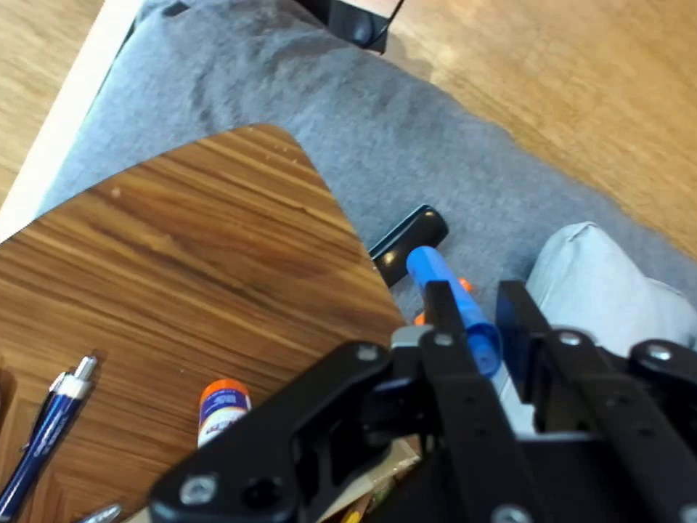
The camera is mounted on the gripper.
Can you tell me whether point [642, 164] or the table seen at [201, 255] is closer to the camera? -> The table seen at [201, 255] is nearer the lens.
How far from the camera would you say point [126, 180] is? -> Somewhere near 0.286 m.
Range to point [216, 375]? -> About 0.303 m from the camera.
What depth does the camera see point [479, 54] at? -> It's roughly 1.224 m from the lens.
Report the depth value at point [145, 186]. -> Roughly 0.288 m from the viewpoint.
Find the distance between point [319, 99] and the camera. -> I'd say 0.765 m.
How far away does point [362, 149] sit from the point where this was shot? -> About 0.771 m from the camera.
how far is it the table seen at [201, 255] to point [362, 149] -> Best guess: 0.510 m.
